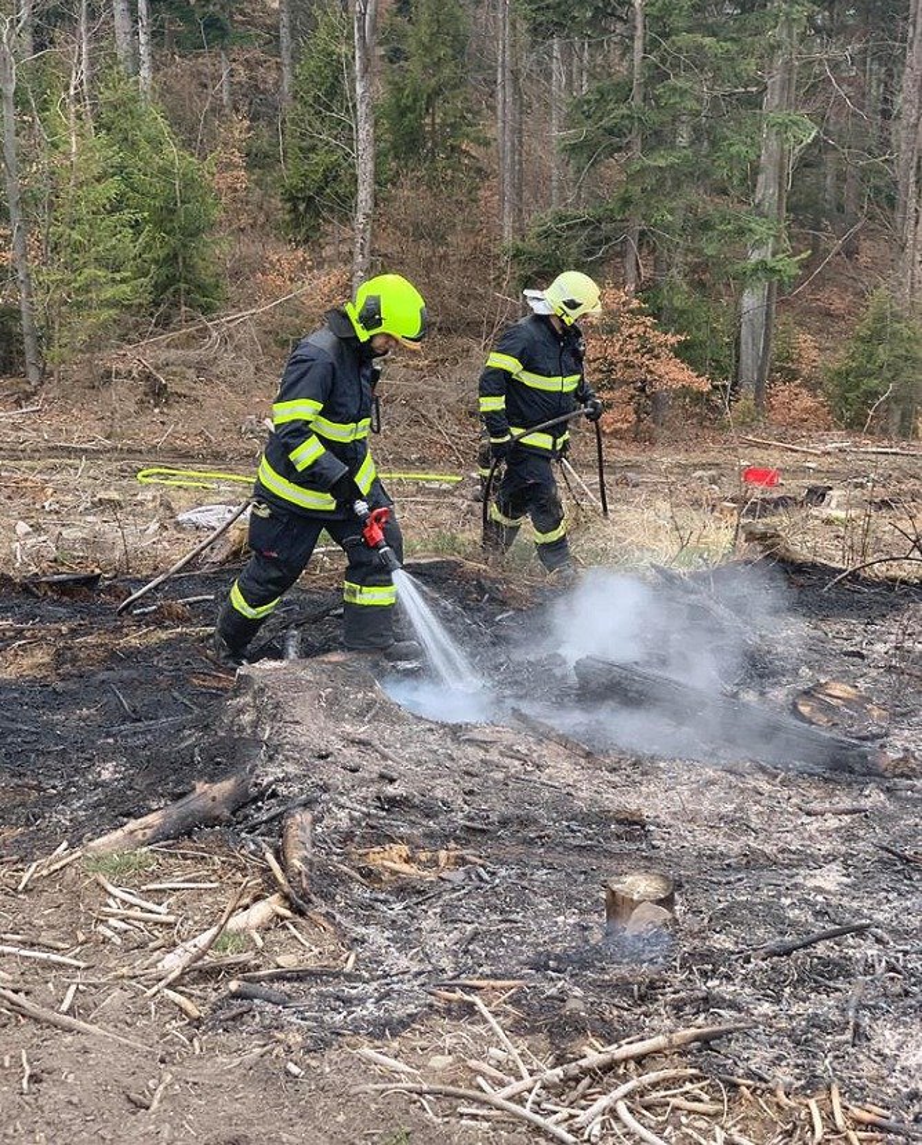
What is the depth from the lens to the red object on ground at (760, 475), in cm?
1007.8
